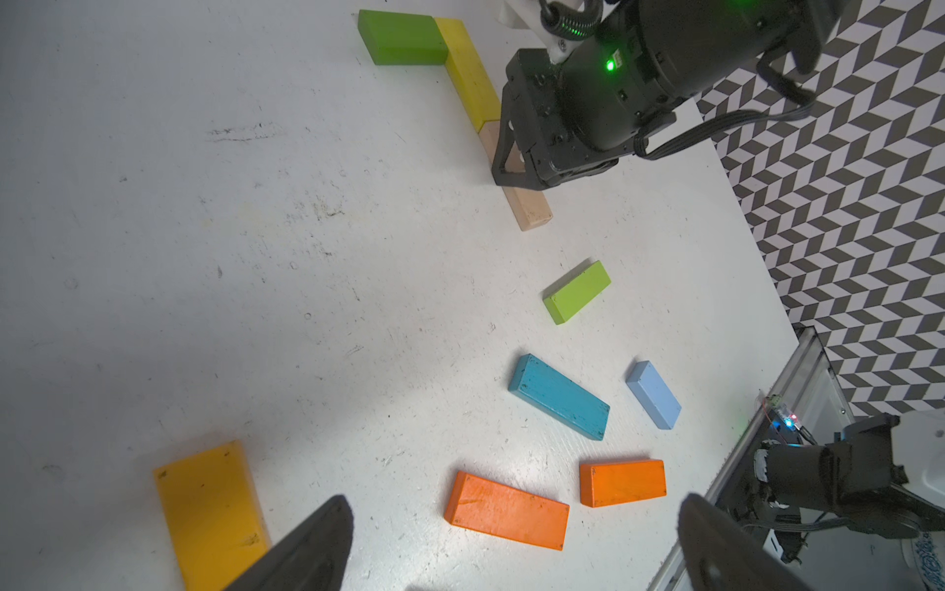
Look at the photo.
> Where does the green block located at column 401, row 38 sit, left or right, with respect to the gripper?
left
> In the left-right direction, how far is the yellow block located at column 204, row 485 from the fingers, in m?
left by 0.135
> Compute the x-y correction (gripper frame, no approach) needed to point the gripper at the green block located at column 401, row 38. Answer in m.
left by 0.075 / up by 0.151
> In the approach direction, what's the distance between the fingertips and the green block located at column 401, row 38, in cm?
25.6
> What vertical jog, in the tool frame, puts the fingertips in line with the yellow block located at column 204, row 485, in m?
down by 0.046
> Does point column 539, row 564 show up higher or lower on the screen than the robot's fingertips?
lower
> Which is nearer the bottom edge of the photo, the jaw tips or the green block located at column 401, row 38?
the jaw tips
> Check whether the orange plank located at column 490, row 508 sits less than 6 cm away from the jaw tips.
no
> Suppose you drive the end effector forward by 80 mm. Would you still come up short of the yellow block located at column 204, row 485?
no
